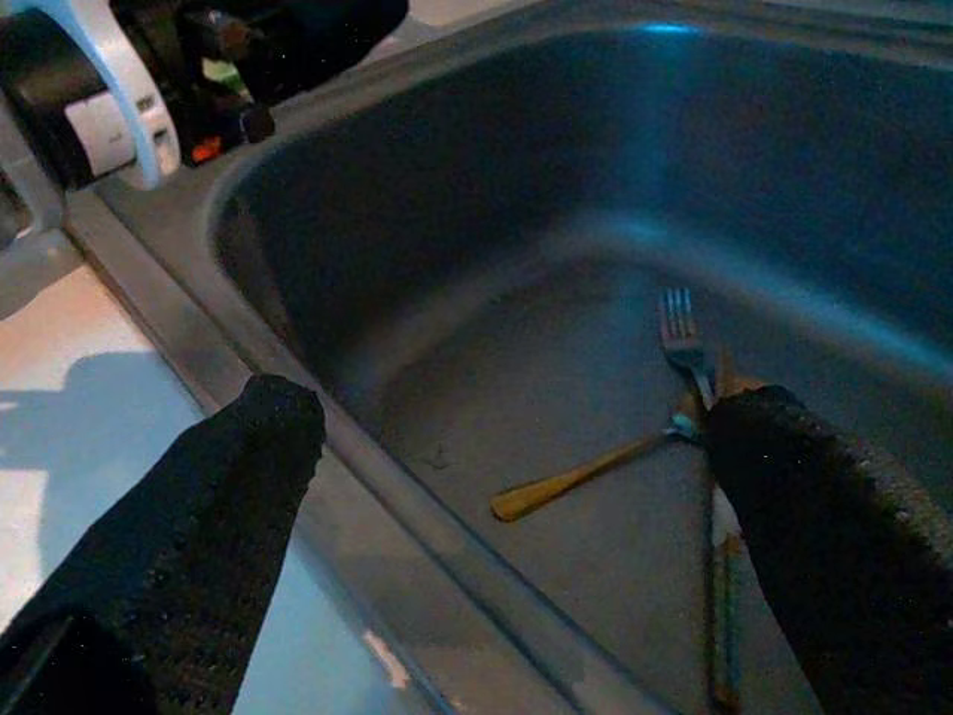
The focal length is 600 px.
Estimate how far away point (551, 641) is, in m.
0.123
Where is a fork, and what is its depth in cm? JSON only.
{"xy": [679, 331], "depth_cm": 42.0}
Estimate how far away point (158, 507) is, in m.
0.065
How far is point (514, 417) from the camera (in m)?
0.389
